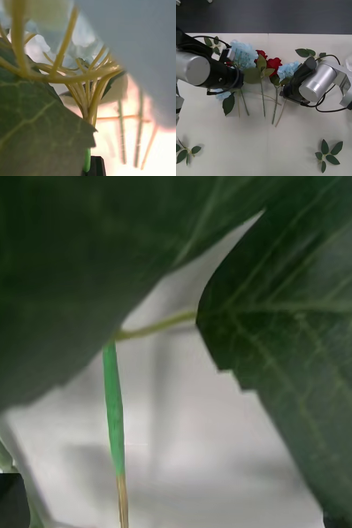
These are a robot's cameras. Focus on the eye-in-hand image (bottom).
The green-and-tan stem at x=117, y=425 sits 116 millimeters from the camera.
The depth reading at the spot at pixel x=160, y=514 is 132 millimeters.
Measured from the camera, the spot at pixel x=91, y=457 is 125 millimeters away.
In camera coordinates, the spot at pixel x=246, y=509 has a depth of 123 millimeters.
